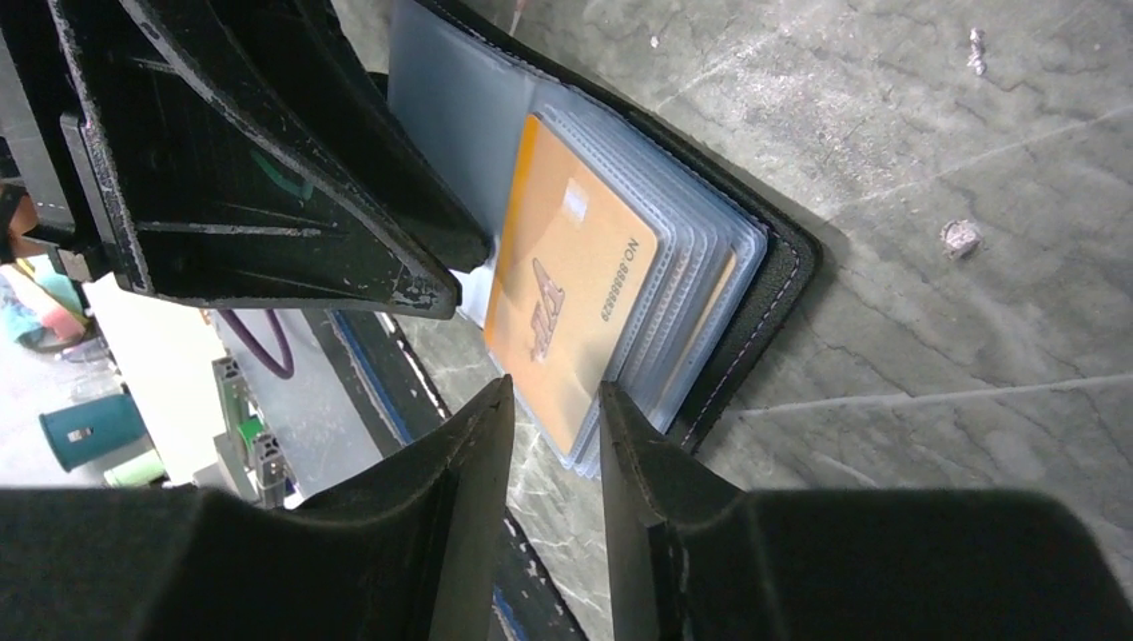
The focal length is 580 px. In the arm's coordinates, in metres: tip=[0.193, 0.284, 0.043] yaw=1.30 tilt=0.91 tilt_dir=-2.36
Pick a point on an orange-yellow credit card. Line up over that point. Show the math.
Orange-yellow credit card: pixel (576, 243)
Where the gripper would land: (584, 376)
Error right in the picture ≈ -0.005 m
Error up in the picture ≈ 0.035 m
Picture right, in the arm's axes = (cos(yaw), sin(yaw)) = (cos(1.30), sin(1.30)) = (0.267, 0.964)
Picture up, in the arm's axes = (-sin(yaw), cos(yaw)) = (-0.964, 0.267)
Move = error right · picture right + error up · picture up = -0.005 · (0.267, 0.964) + 0.035 · (-0.964, 0.267) = (-0.035, 0.005) m
Goal = tip + move = (0.193, 0.284) + (-0.035, 0.005) = (0.158, 0.289) m
Length of the move = √((-0.035)² + 0.005²) = 0.035 m
Already lined up (within 0.02 m)? 0.035 ≥ 0.02, so no
